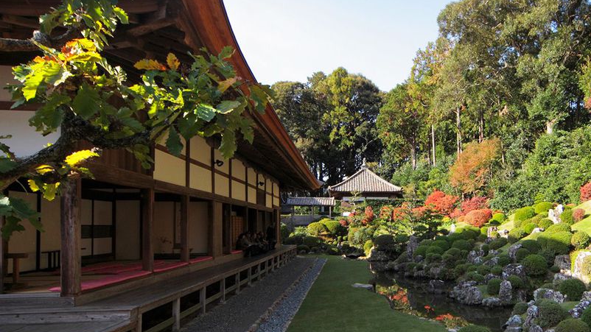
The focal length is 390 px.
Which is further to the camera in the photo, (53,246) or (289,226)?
(289,226)

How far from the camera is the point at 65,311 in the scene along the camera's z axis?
543 centimetres

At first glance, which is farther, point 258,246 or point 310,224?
point 310,224

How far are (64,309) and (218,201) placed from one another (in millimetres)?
4832

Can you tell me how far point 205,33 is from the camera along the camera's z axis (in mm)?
5010

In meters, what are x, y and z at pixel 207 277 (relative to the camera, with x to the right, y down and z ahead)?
(-1.63, 2.24, 8.13)

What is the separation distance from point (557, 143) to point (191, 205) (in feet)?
60.0

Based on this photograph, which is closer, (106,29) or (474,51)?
(106,29)

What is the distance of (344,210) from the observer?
2965cm

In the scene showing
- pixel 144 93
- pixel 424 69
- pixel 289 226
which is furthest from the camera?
pixel 424 69

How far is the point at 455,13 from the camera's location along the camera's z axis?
25.8 meters

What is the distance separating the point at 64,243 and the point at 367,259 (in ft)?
54.4

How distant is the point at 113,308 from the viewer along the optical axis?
542 cm

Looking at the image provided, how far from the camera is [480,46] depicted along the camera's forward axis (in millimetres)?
25117

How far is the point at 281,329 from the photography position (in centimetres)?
713

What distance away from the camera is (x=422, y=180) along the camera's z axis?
33.9 metres

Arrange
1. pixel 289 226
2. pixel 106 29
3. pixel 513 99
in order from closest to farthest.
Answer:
1. pixel 106 29
2. pixel 513 99
3. pixel 289 226

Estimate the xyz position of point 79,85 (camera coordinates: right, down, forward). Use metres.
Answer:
(-0.86, -0.32, 1.95)

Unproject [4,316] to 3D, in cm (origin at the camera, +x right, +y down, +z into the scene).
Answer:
(-343, 188, 551)

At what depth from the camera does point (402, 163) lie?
43.1m

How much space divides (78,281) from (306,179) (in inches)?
351

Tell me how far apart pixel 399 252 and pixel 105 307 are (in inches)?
643

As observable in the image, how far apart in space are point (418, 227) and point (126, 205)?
13.9 m
